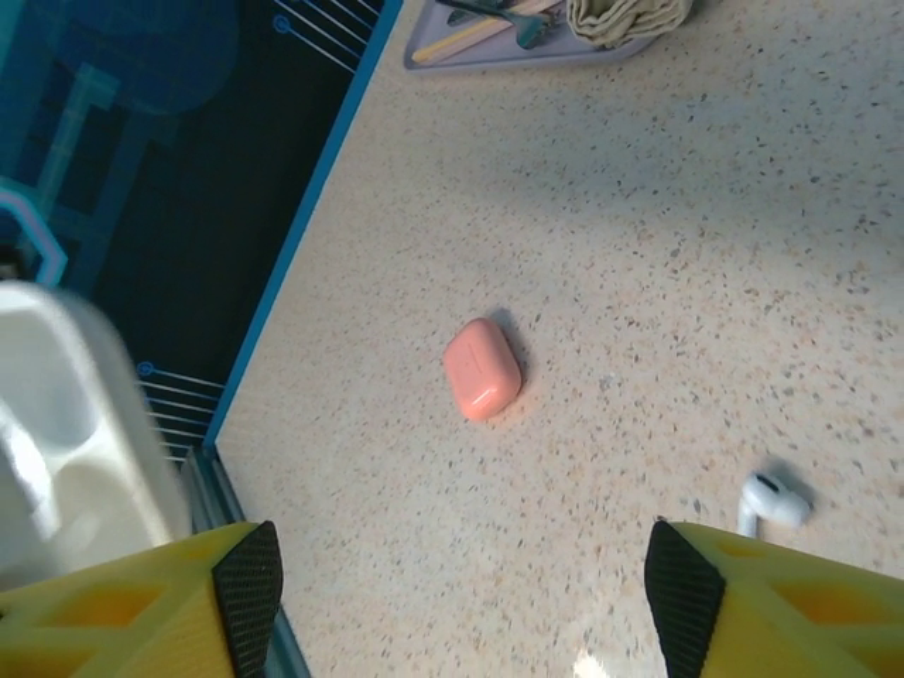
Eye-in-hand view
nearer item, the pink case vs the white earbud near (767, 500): white earbud
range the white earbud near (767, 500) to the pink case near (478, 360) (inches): 6
